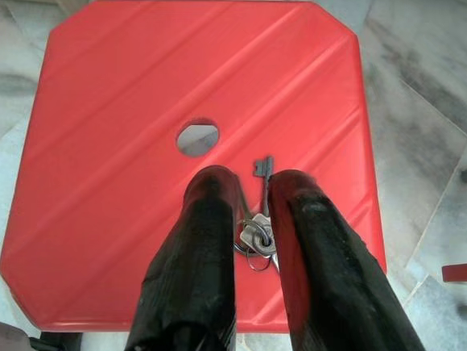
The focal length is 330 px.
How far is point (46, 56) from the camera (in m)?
0.272
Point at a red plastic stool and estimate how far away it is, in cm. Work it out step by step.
Pixel: (130, 92)
Edges: (17, 177), (369, 133)
Size in pixels = √((369 - 17)² + (177 - 133)²) = 355 px
Physical size ≈ 26.6 cm
Depth = focal length × physical size / size in pixels = 330 × 26.6 / 355 = 24.7 cm
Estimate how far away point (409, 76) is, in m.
0.768
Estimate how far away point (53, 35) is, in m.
0.277
